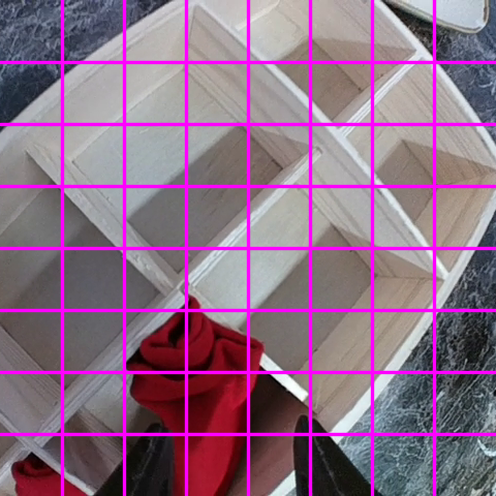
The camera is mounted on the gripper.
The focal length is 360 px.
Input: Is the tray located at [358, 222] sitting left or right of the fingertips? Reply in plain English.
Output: For alignment with the tray located at [358, 222], the direction of travel is right.
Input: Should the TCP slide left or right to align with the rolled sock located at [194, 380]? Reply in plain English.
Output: Relative to the end effector, the rolled sock located at [194, 380] falls on the left.
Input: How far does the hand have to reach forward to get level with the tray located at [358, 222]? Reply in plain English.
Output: Depth-wise, along the approach, the tray located at [358, 222] lies in front of the fingers by 8.2 cm.
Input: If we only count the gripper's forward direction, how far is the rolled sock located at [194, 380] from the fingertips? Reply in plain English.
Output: Only counting the approach direction, the rolled sock located at [194, 380] is forward of the fingertip plane by 2.4 cm.
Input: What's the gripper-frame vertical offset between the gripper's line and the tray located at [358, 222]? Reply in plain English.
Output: Relative to where the jaws point in the wrist view, the tray located at [358, 222] is 3.4 cm up.
